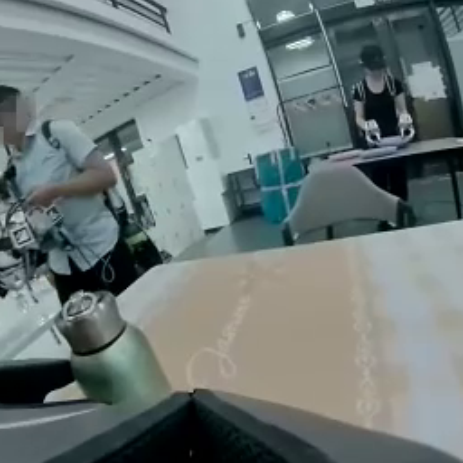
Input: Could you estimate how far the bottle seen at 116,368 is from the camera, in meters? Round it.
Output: 0.20 meters
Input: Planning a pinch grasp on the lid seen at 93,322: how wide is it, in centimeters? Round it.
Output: 5 centimeters
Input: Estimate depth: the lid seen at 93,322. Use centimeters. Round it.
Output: 20 centimeters
